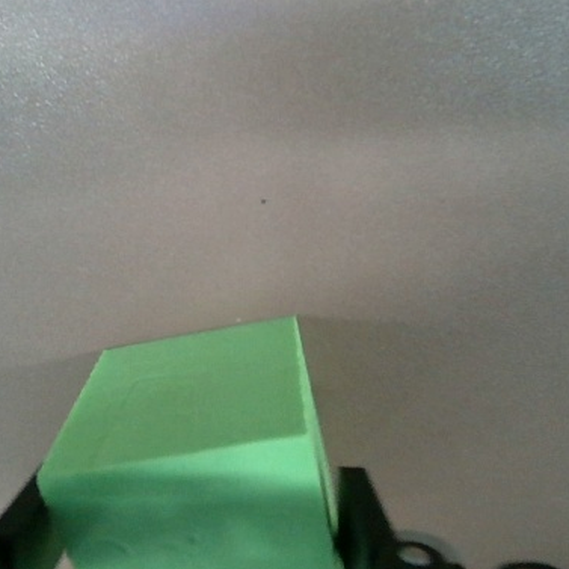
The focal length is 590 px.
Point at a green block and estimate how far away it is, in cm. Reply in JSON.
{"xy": [183, 480], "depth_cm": 12.3}
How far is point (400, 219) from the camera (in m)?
0.163
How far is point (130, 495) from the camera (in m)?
0.125
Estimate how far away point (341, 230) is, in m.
0.164
